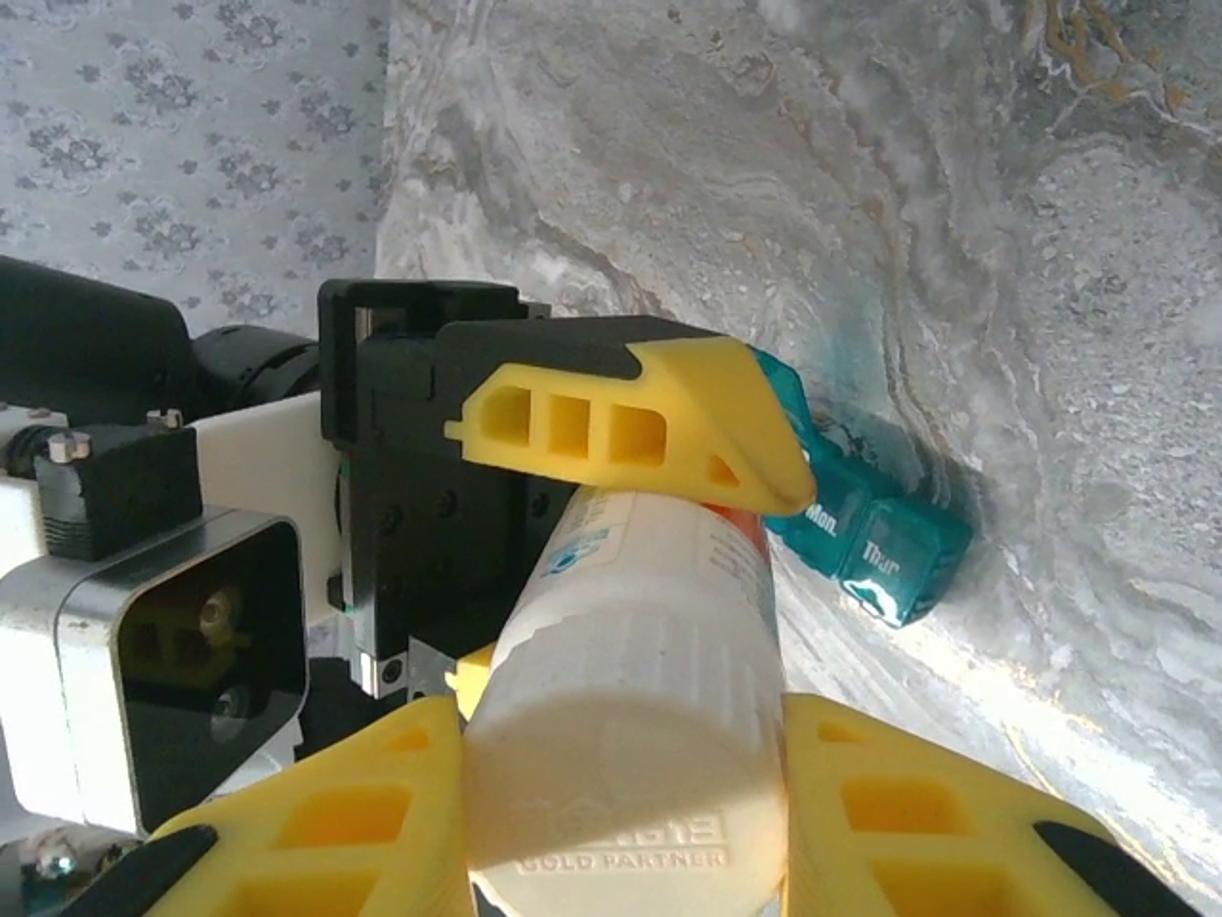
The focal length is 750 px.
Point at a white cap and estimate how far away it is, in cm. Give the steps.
Location: (625, 788)
Edge pixels: (466, 764), (779, 764)
Apparent size = 779 − 466 = 313 px
Actual size ≈ 3.3 cm
Depth = focal length × actual size ÷ apparent size = 750 × 3.3 ÷ 313 = 7.9 cm
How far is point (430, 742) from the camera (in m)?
0.080
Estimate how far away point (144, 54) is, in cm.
57.4
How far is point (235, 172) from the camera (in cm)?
64.2
